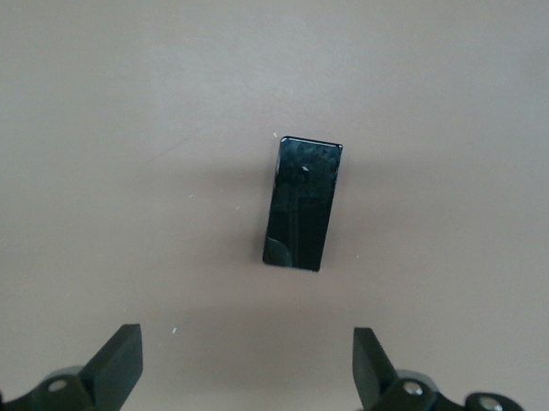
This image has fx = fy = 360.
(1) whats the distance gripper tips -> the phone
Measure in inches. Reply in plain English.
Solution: Distance from the fingertips to the phone: 10.7 in.
